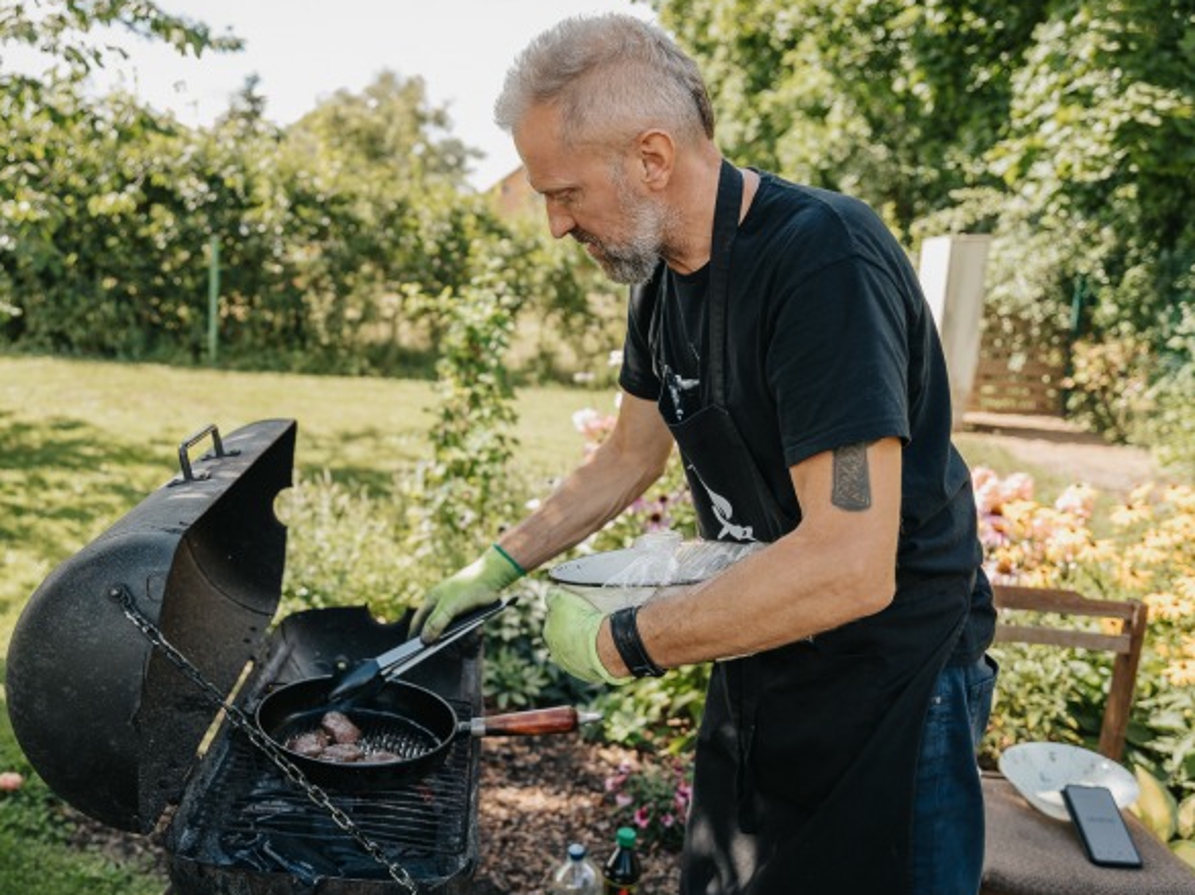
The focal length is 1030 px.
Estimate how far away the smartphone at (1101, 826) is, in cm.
262.7
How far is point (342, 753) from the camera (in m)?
2.141
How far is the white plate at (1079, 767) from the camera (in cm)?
287.9
